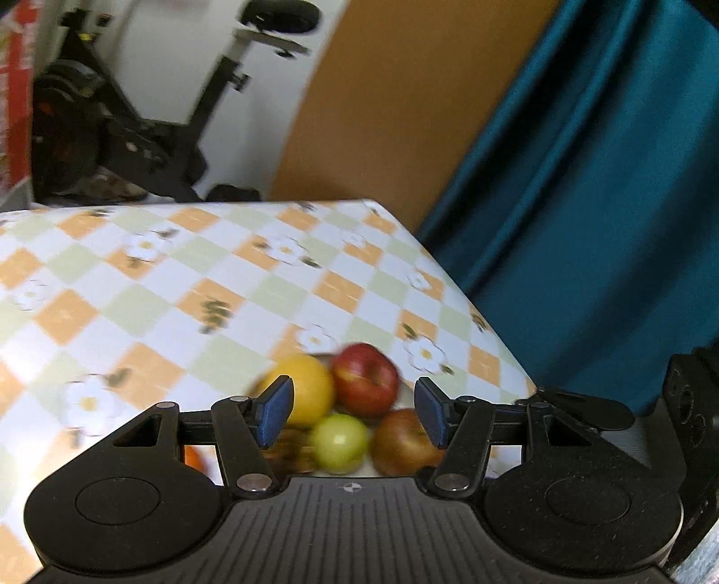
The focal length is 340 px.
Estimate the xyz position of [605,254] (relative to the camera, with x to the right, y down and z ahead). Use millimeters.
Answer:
(345, -67, 362)

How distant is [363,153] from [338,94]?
12.0cm

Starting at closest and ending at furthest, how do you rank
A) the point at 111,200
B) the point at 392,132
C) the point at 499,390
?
the point at 499,390 < the point at 392,132 < the point at 111,200

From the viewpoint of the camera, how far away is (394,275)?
1.558 feet

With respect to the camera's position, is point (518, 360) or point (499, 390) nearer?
point (499, 390)

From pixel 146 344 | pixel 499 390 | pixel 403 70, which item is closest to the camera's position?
pixel 146 344

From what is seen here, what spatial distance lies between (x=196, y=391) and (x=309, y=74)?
1.047 meters

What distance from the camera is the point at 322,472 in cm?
23.2

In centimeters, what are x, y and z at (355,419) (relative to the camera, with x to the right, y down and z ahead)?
(0.1, 8.7, 24.3)

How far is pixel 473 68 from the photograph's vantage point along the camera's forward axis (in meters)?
0.435

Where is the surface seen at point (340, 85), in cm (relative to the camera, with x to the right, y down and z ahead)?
(-2.1, -35.4, 46.4)

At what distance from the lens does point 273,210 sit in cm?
47.4

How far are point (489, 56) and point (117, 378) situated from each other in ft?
2.180

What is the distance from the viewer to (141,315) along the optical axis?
0.892 ft

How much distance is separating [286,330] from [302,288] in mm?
68

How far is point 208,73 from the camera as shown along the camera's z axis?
0.848 metres

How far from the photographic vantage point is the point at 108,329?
24.5 centimetres

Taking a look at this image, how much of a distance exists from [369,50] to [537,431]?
0.554m

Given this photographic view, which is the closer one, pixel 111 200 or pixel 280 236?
pixel 280 236

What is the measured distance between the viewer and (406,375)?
0.357 m

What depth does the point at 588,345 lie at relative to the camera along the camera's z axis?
401 mm

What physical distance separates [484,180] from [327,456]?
1.857 ft

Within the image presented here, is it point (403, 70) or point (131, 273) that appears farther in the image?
point (403, 70)
